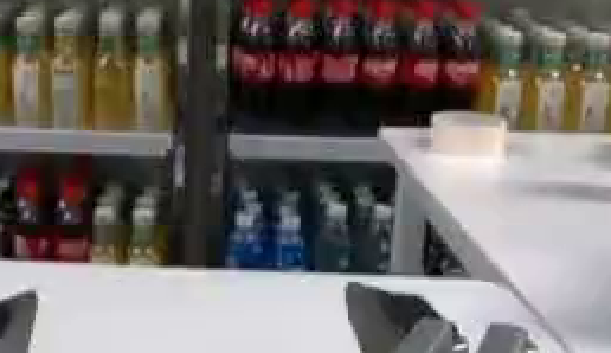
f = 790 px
Would the spot at pixel column 171, row 69 be farther from the viewpoint than the spot at pixel column 543, row 13? Write 1 for yes and 0 for no.
=> 0
How much distance separates the camera from the spot at pixel column 420, row 69? I need it in feet. Digits only.
=> 4.5
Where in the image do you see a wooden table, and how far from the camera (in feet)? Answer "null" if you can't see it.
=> null
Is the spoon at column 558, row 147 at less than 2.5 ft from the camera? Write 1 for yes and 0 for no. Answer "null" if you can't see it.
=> null
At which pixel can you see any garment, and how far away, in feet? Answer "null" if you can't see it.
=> null
Is the shelves at column 98, row 138 more than 10 ft from where the picture was taken? Write 1 for yes and 0 for no. Answer "null" if you can't see it.
=> 0
